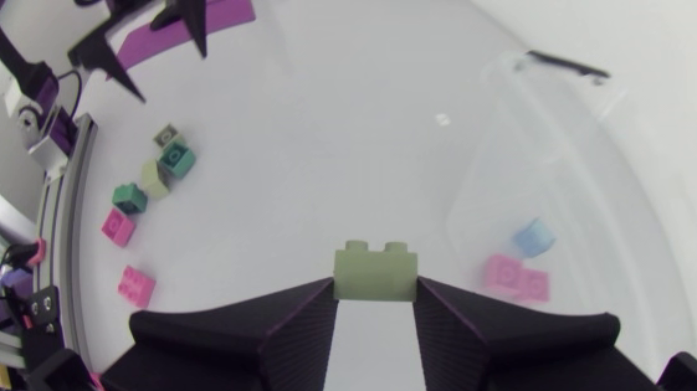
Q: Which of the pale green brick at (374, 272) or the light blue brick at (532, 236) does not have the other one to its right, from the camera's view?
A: the light blue brick
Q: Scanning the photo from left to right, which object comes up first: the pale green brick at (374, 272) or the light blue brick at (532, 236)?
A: the pale green brick
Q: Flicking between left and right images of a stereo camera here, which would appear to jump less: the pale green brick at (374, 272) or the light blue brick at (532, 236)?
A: the light blue brick
